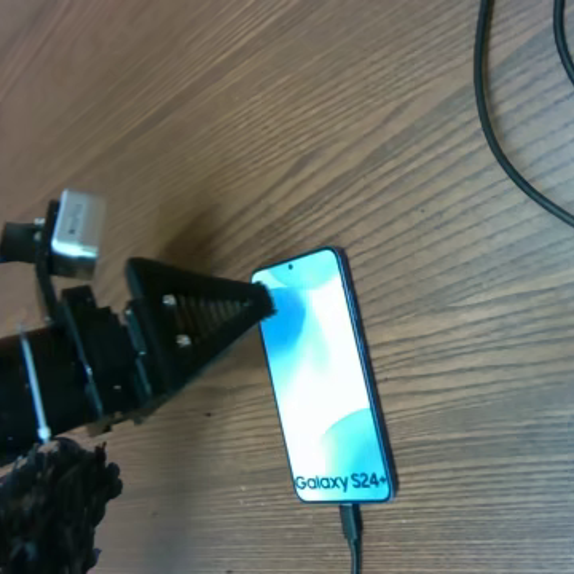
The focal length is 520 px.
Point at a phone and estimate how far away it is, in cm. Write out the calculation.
Location: (311, 334)
Endpoints: (296, 256), (348, 501)
Span in pixels = sqrt((348 - 296)^2 + (501 - 256)^2) = 250 px
Physical span: about 15.8 cm
Distance from the camera = focal length * physical span / span in pixels = 520 * 15.8 / 250 = 32.9 cm
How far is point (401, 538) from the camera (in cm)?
31.7
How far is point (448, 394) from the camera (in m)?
0.296
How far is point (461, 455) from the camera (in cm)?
29.5
